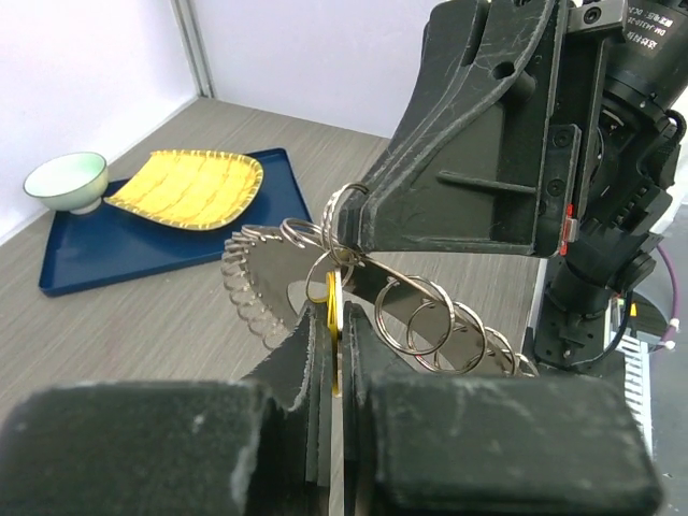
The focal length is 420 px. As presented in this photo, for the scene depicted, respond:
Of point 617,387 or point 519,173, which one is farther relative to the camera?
point 617,387

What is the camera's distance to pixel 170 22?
0.787 m

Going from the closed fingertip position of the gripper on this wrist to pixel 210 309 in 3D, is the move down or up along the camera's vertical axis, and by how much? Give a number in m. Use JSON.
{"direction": "down", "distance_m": 0.041}

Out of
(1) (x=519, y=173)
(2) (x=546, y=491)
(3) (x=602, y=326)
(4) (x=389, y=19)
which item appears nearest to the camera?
(2) (x=546, y=491)

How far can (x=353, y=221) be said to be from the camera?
117 mm

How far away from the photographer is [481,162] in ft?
0.481

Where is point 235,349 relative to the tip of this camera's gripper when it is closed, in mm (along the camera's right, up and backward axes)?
(-119, -82, -324)

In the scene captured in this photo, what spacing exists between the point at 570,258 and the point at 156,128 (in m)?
0.733

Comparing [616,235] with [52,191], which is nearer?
[616,235]

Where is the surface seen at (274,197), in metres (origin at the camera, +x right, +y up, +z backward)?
(-0.108, 0.096, -0.647)

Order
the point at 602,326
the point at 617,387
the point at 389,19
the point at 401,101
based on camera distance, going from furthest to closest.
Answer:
the point at 401,101 → the point at 389,19 → the point at 602,326 → the point at 617,387

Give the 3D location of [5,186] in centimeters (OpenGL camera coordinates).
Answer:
(-49.4, 10.8, -60.8)

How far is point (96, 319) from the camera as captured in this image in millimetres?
504

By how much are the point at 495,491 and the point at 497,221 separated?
0.461ft

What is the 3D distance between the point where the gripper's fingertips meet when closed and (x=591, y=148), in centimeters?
11.6

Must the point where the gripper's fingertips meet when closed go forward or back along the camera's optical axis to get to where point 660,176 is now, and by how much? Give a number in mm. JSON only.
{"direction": "forward", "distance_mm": 101}

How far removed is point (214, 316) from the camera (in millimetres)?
504

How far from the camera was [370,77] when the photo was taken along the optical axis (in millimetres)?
727

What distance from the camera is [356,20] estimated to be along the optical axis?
67.2 centimetres

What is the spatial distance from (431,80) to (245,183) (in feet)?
1.683

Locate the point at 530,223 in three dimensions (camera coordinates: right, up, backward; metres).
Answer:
(0.069, 0.014, -0.156)

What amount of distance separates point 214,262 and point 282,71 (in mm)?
434

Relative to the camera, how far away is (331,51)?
0.726 meters

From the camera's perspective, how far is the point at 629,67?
199 mm

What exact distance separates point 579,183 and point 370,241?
9.8 centimetres

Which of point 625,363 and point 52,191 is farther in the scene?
point 52,191

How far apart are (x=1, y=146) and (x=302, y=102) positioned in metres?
0.489
